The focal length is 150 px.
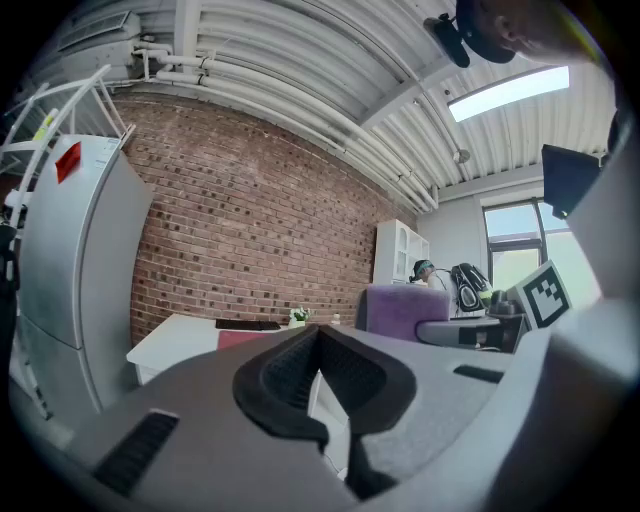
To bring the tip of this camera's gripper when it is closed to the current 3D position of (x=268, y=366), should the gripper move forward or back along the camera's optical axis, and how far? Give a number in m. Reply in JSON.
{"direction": "back", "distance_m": 0.053}

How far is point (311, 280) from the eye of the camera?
52.61 inches

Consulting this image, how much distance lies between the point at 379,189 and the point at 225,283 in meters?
2.185

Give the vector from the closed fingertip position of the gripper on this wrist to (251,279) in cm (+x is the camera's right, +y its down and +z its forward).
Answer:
(-51.0, 13.3, 95.7)

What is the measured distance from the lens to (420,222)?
2.532 m

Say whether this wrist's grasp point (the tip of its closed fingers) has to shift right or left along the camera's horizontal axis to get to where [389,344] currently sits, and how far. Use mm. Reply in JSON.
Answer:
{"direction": "right", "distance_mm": 32}

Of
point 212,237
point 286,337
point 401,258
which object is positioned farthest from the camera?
point 401,258

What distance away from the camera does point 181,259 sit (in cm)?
81.2

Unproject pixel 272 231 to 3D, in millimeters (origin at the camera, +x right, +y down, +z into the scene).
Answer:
(-369, -186, 1170)

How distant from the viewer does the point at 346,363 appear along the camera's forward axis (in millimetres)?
75

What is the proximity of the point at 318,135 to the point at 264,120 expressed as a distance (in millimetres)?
557

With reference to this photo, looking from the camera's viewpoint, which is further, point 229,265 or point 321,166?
point 321,166

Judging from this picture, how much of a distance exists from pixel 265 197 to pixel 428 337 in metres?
1.281

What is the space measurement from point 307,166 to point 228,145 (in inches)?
29.48

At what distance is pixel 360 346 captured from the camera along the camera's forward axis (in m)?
0.074

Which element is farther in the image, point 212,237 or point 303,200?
point 303,200

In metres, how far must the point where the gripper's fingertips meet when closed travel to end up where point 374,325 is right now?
0.124

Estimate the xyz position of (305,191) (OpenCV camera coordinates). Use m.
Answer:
(-0.122, -0.593, 1.347)

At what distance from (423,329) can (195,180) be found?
4.602ft

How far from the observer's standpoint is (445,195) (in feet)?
7.034

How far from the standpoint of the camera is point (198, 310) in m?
0.849

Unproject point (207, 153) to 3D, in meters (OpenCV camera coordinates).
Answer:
(-0.870, -0.794, 0.890)

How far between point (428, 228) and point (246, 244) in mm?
2913

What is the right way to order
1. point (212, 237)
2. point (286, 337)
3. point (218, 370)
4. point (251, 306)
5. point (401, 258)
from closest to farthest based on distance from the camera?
1. point (218, 370)
2. point (286, 337)
3. point (212, 237)
4. point (251, 306)
5. point (401, 258)

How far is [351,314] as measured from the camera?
1578 mm

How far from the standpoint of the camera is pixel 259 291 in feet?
3.582

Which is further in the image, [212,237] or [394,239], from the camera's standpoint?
[394,239]
